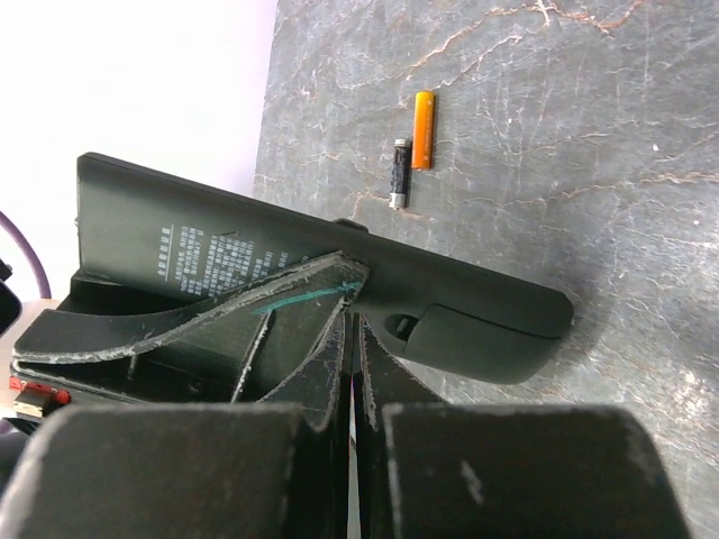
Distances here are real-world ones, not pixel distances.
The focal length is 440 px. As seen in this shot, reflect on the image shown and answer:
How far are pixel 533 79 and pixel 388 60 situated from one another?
12.9 cm

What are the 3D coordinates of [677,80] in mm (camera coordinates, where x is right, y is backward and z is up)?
(105, -143, 63)

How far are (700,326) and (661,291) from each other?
0.02 m

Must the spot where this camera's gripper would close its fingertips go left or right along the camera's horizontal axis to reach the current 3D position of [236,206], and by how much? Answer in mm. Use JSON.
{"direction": "left", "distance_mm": 39}

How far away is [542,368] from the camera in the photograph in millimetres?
189

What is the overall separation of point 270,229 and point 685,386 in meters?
0.15

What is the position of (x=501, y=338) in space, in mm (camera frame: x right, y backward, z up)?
(54, -163, -25)

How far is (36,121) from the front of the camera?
0.49 m

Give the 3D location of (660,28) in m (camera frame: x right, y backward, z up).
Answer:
(0.103, -0.148, 0.082)

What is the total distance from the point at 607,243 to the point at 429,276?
0.07 metres

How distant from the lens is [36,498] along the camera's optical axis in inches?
1.17

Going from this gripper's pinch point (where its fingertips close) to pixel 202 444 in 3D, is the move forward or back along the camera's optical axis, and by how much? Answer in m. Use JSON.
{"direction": "back", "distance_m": 0.117}

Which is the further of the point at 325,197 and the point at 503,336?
the point at 325,197

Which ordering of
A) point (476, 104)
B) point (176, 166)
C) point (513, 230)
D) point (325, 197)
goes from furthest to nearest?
point (176, 166) > point (325, 197) > point (476, 104) > point (513, 230)

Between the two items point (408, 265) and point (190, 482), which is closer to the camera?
point (190, 482)

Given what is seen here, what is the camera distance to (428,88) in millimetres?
256

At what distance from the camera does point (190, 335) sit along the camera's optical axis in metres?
0.16

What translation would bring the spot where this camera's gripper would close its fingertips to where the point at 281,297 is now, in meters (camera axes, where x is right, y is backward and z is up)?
(-0.025, -0.006, 0.009)

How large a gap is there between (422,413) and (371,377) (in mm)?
59

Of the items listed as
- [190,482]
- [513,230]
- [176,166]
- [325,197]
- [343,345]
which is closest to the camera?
[190,482]

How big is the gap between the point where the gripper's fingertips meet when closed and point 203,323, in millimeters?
51

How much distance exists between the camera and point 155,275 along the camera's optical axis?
0.518 feet

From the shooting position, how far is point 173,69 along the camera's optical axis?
0.52 metres

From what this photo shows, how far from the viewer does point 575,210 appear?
0.574 ft

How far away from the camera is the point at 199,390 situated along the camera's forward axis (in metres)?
0.16

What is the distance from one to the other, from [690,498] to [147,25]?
60.2 cm

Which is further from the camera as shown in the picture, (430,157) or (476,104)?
(430,157)
